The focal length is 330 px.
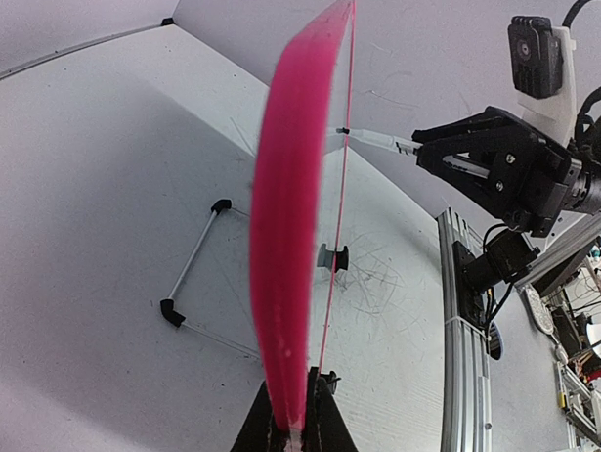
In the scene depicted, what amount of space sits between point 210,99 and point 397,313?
42.4 centimetres

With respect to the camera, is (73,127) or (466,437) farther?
(466,437)

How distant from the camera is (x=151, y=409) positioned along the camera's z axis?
0.209 metres

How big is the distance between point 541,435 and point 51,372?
0.781 m

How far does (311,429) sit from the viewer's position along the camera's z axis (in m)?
0.068

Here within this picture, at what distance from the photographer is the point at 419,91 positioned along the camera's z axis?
573 mm

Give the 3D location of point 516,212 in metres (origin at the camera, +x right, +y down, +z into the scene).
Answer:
(0.152, -0.009, 0.200)

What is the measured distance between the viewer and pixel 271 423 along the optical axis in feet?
0.225

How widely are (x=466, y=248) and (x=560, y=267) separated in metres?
0.690

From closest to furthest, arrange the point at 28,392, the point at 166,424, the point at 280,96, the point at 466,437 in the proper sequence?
the point at 280,96, the point at 28,392, the point at 166,424, the point at 466,437

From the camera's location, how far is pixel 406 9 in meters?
0.491

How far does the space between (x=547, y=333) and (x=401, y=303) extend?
0.604 m

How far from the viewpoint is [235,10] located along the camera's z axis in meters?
0.565

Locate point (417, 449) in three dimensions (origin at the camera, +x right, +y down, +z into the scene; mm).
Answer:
(136, 259, 310)

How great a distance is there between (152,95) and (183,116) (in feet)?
0.195

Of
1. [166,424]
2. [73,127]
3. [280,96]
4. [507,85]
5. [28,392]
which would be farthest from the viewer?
[507,85]

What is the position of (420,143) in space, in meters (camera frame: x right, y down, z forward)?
(0.082, -0.056, 0.212)

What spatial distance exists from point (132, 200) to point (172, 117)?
16.0cm

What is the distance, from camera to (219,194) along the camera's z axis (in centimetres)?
38.1

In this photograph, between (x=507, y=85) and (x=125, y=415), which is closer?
(x=125, y=415)

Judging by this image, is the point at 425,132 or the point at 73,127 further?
the point at 73,127

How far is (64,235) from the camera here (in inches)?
9.58

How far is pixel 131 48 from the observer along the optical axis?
45.6 centimetres
